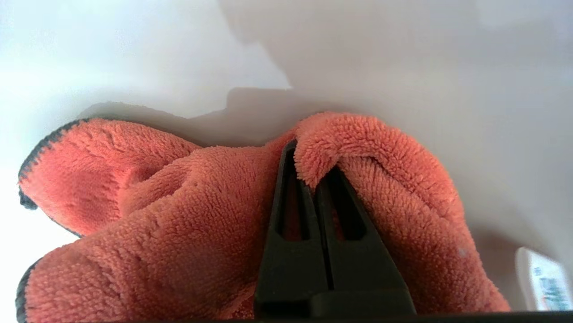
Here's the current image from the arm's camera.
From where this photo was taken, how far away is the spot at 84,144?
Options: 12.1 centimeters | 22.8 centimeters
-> 12.1 centimeters
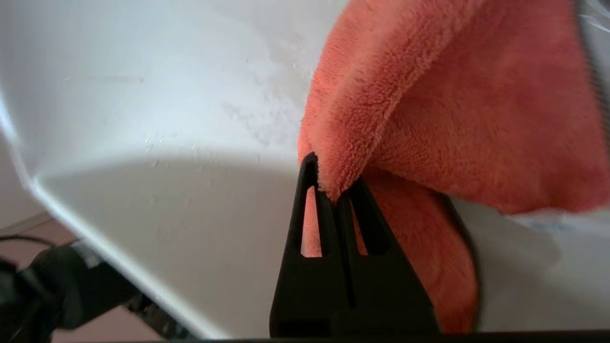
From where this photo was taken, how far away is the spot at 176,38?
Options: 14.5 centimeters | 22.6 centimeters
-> 22.6 centimeters
